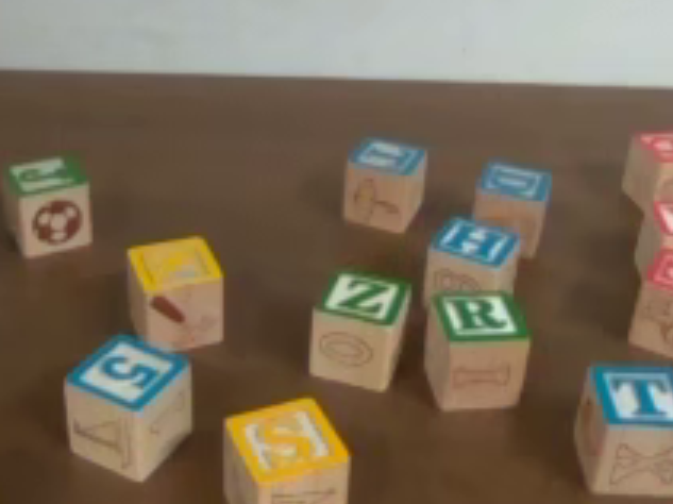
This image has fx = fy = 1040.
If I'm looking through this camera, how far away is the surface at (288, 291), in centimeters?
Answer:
43.3
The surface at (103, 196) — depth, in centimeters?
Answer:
49.1
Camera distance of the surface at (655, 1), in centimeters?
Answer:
60.9
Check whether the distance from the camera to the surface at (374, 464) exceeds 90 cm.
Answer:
Nope.
